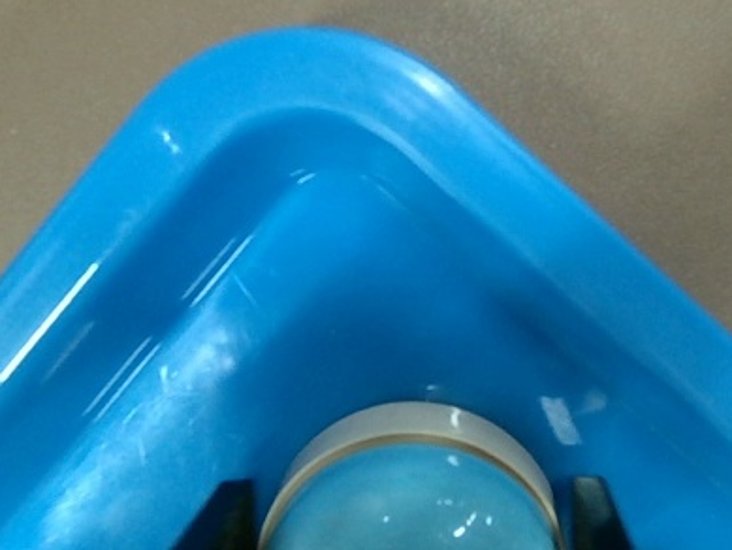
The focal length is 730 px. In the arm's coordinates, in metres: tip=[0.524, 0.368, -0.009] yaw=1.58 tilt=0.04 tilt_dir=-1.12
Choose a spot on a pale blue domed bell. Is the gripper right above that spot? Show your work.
Pale blue domed bell: at (413, 547)
Going straight down, the gripper lands at: (411, 505)
Offset right in the picture ≈ 0.004 m
Offset up in the picture ≈ 0.014 m (measured parallel to the ground, though from here the point appears below the landing spot)
Picture right, in the arm's axes = (cos(yaw), sin(yaw)) = (cos(1.58), sin(1.58)) = (-0.009, 1.000)
Picture up, in the arm's axes = (-sin(yaw), cos(yaw)) = (-1.000, -0.009)
Move = offset right * picture right + offset up * picture up = 0.004 * (-0.009, 1.000) + 0.014 * (-1.000, -0.009) = (-0.014, 0.004) m
Target = tip + move = (0.524, 0.368) + (-0.014, 0.004) = (0.510, 0.372) m
Distance to move = sqrt((-0.014)^2 + 0.004^2) = 0.015 m
Lined up (within 0.02 m)? 0.015 < 0.02, so yes
